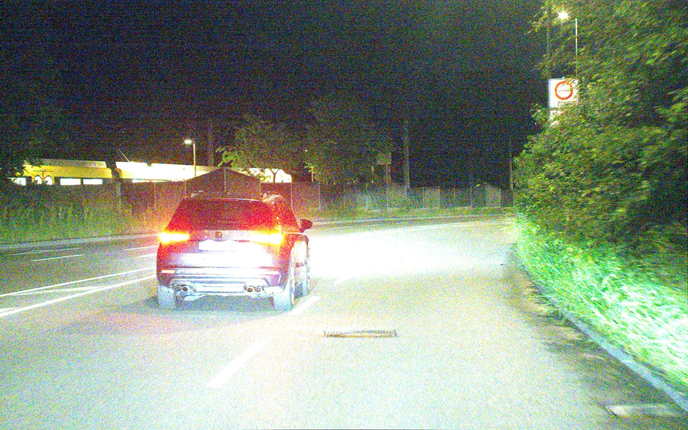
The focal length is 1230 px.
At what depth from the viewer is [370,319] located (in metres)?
15.8

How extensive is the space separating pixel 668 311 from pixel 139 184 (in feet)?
137

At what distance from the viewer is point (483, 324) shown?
593 inches

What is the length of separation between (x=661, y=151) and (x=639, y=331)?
5.41 feet

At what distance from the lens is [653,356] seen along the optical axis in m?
10.1

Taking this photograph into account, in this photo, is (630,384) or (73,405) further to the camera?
(630,384)

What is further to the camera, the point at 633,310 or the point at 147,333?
the point at 147,333

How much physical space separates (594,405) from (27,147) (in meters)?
37.5

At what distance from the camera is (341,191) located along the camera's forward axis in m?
72.8

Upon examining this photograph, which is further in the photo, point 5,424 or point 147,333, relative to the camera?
point 147,333

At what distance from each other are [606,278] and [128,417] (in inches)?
259

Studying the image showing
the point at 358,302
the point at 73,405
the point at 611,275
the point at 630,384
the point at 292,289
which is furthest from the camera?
the point at 358,302

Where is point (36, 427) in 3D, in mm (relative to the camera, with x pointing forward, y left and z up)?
(8280, 2056, -1454)

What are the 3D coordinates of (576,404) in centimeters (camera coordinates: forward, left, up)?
(933, -178, -146)

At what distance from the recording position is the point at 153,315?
1596 centimetres

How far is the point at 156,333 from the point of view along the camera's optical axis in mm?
13976

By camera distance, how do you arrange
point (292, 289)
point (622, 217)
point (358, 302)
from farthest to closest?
point (358, 302) → point (292, 289) → point (622, 217)

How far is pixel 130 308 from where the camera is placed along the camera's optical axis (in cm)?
1710

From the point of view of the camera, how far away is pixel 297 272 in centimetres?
1578

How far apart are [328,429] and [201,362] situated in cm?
360

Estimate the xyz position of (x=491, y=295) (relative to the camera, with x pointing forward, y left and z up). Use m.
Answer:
(19.72, -2.40, -1.35)

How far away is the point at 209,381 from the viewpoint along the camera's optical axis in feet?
33.9

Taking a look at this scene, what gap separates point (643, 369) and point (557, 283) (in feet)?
27.0
